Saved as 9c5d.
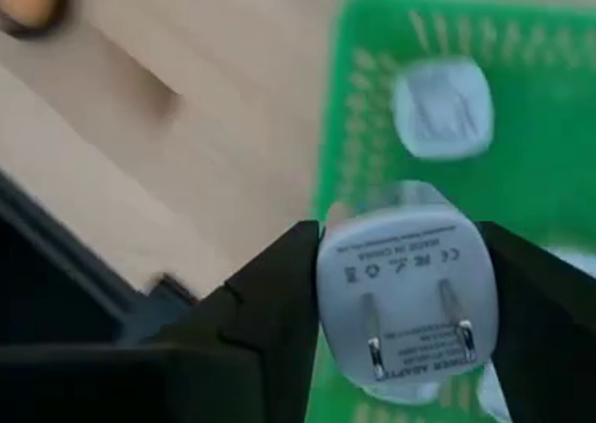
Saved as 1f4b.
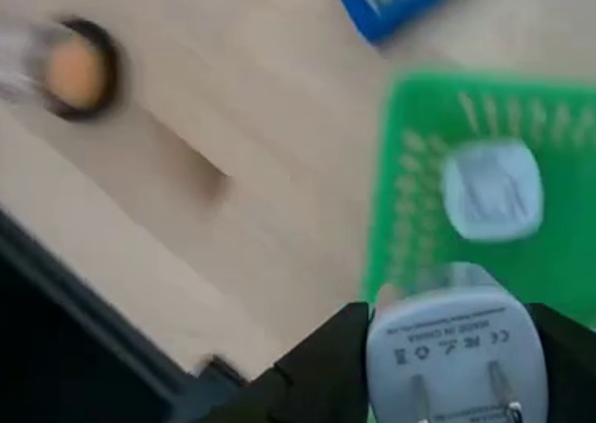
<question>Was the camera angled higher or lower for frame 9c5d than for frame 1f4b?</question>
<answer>lower</answer>
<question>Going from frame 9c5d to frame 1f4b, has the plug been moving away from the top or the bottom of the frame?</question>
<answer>the top</answer>
